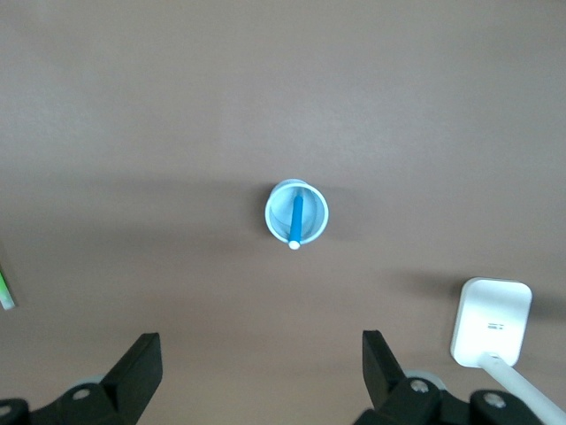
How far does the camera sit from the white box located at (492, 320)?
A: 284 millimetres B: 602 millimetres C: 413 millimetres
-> B
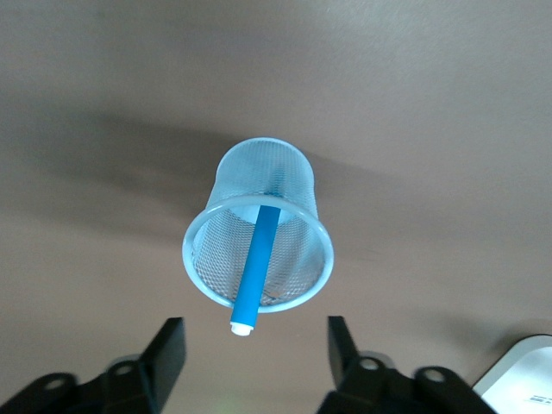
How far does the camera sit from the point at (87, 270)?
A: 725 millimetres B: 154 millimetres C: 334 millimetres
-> C
